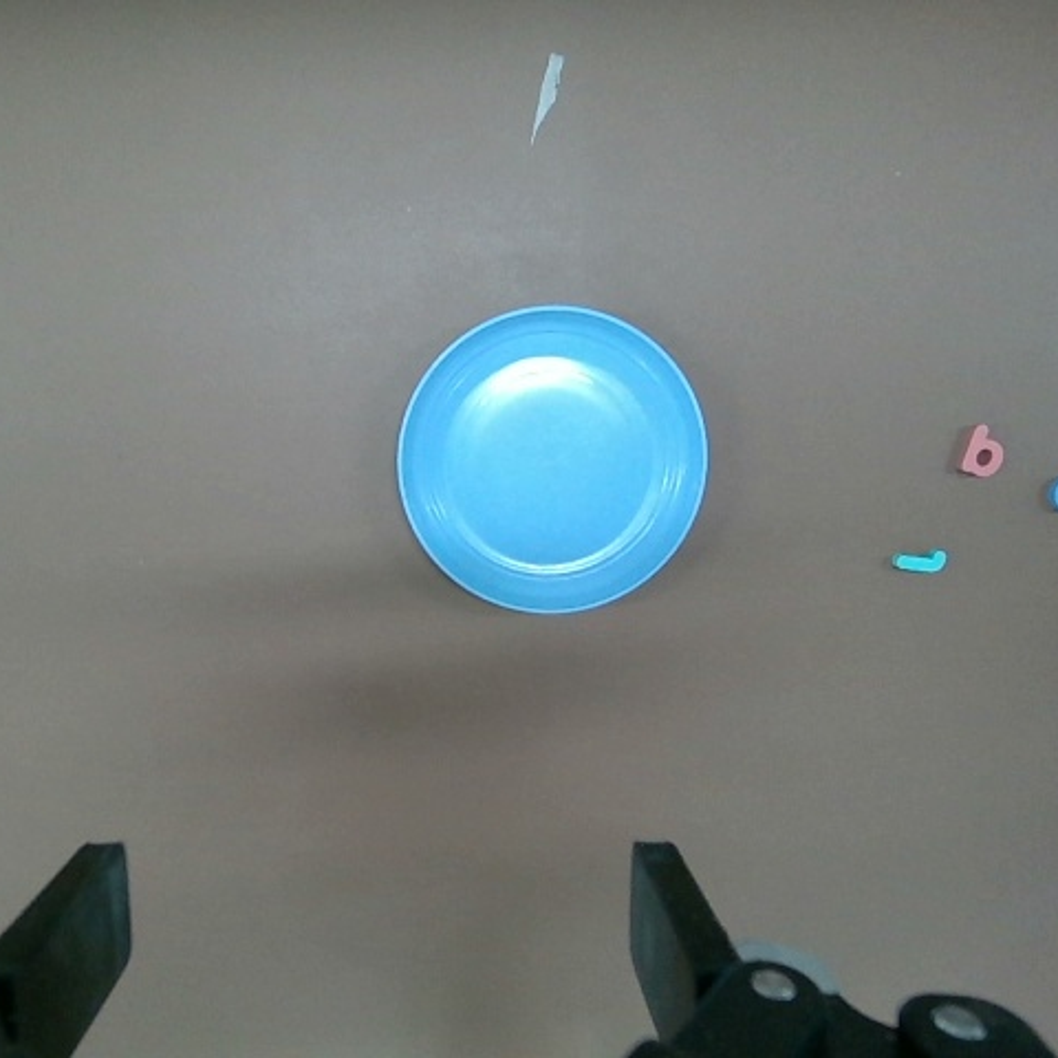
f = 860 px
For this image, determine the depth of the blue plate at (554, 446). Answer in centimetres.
56.1 centimetres.
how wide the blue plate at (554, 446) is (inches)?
The blue plate at (554, 446): about 7.7 inches.
